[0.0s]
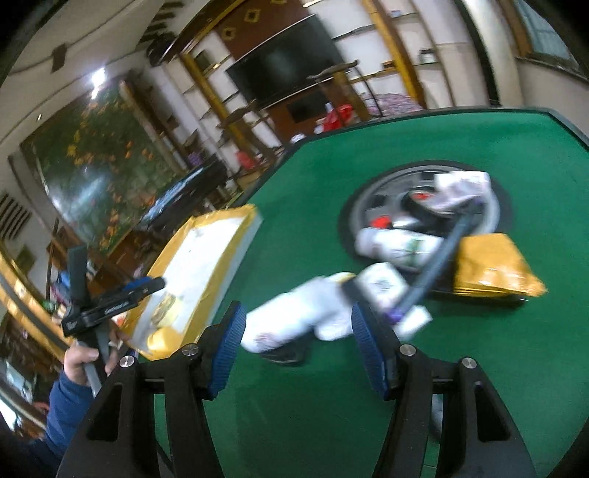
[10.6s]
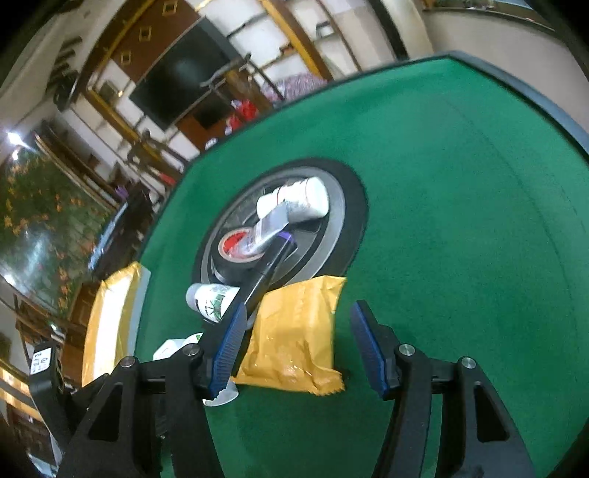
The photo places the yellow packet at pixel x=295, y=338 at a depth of 122mm.
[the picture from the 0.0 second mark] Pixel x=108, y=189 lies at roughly 2102mm from the camera.
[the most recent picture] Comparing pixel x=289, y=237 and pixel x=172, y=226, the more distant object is pixel x=172, y=226.
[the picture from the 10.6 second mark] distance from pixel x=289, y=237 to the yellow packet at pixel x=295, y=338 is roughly 77mm
